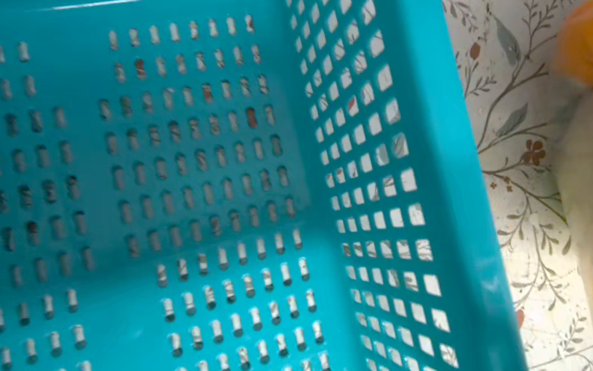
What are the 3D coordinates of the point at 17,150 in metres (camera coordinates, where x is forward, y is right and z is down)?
(0.200, -0.118, -0.014)

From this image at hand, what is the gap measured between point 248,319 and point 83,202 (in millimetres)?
89

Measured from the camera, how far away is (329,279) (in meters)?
0.20

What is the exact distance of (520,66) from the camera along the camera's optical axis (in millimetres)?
213

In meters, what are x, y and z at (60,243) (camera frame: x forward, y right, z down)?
(0.196, -0.100, 0.024)

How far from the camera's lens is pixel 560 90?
212 mm

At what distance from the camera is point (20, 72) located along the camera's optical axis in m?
0.20

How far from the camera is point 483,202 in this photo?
9.6cm

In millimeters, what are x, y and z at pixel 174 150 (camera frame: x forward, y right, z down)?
(201, -55, -16)

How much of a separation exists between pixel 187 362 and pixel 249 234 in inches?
2.39

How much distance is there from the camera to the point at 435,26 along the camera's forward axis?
10.1 cm

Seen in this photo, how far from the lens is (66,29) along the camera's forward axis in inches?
8.02

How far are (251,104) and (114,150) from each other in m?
0.07

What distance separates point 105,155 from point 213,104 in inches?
2.05

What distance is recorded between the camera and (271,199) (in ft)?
0.66

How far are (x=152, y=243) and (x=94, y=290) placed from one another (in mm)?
29

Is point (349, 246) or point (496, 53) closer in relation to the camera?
point (349, 246)

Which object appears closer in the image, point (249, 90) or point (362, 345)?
point (362, 345)

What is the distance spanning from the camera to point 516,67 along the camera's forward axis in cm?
21.2

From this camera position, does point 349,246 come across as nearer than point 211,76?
Yes
